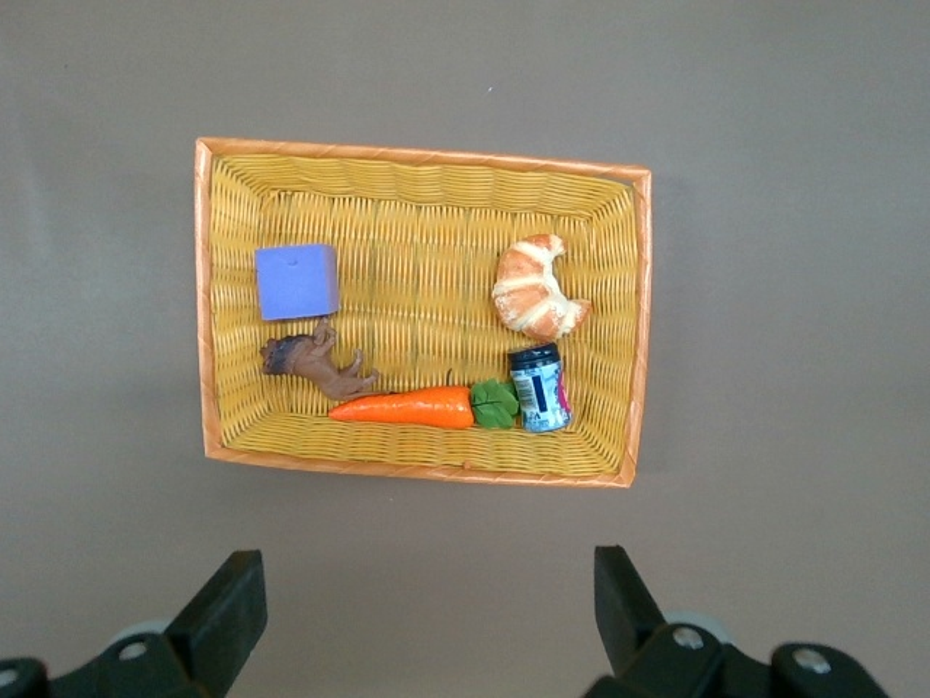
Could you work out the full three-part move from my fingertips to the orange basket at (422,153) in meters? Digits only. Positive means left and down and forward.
[+0.025, -0.189, +0.333]
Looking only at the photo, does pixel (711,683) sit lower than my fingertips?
yes
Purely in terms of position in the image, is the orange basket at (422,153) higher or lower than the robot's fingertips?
higher
